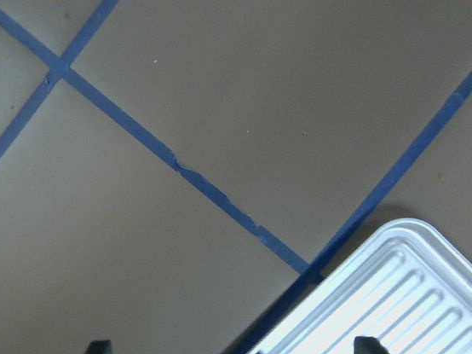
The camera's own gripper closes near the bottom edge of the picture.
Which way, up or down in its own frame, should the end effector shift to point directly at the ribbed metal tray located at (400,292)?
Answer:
Down.
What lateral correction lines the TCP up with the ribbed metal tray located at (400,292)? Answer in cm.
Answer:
Right by 13.4 cm.
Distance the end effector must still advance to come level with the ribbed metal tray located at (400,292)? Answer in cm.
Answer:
12.9 cm.
